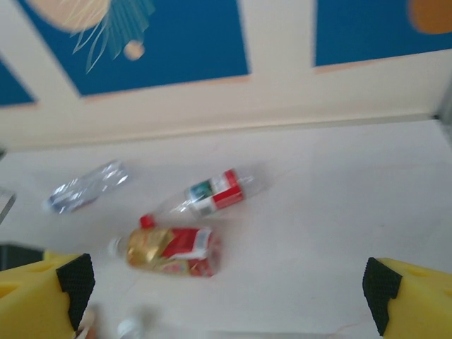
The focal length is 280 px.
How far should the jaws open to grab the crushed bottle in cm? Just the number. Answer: 5.8
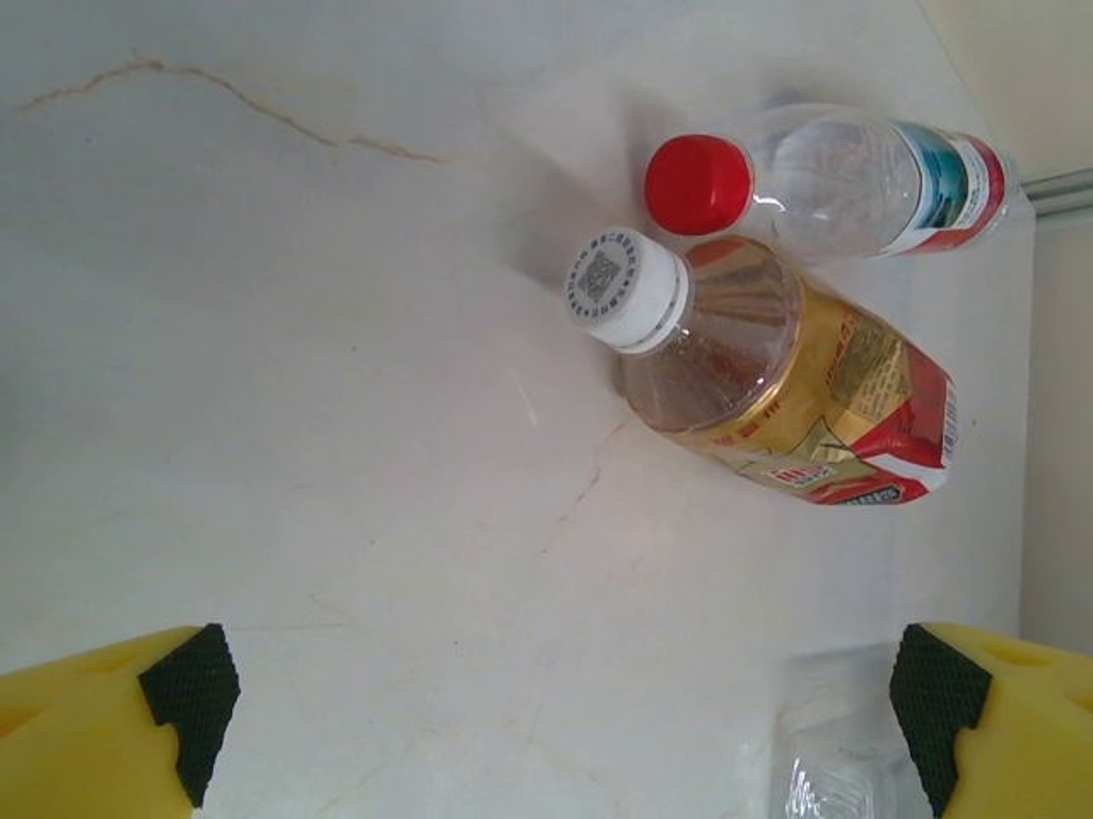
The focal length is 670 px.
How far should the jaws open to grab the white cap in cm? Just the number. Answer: 3.2
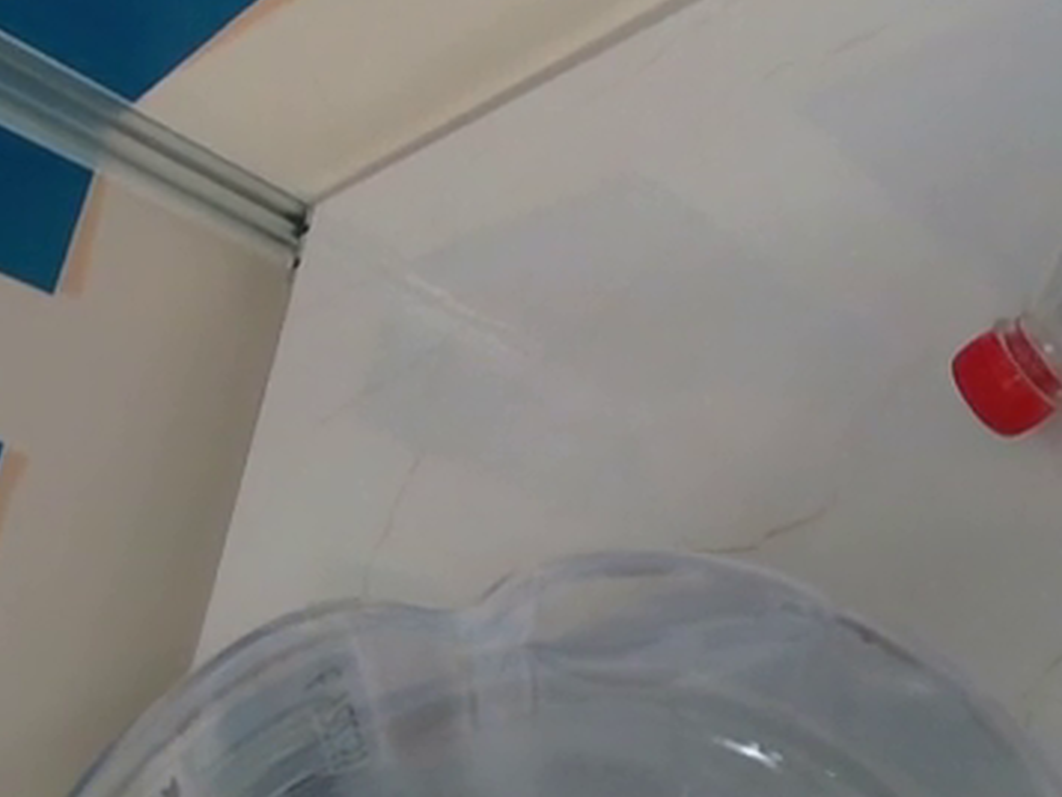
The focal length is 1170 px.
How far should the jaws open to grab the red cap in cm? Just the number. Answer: 2.4
